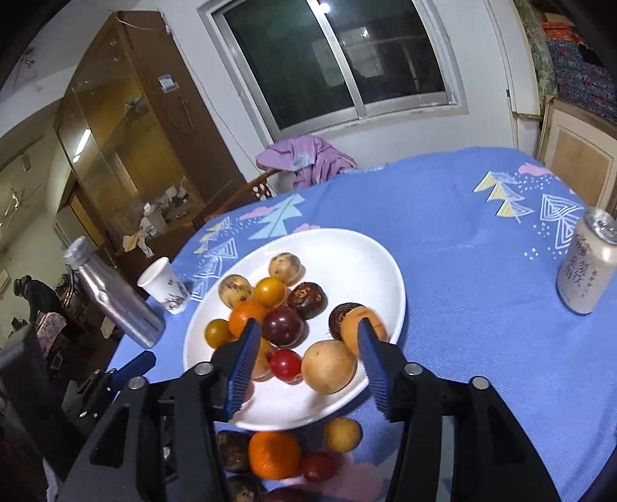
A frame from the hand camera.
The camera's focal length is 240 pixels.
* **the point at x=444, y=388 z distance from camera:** 6.8 centimetres.
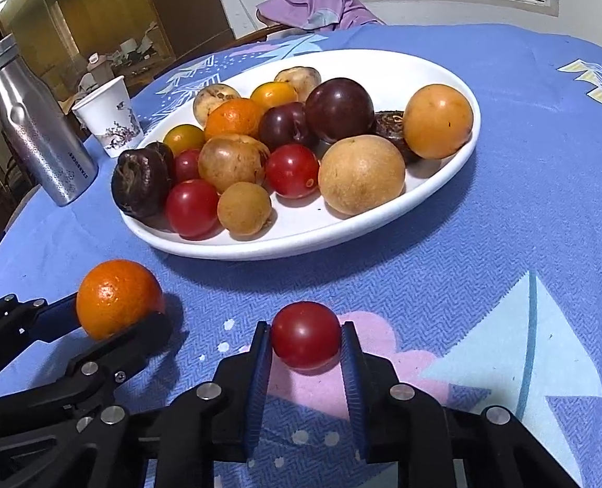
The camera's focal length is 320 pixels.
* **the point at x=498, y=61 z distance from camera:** 27.5 centimetres.
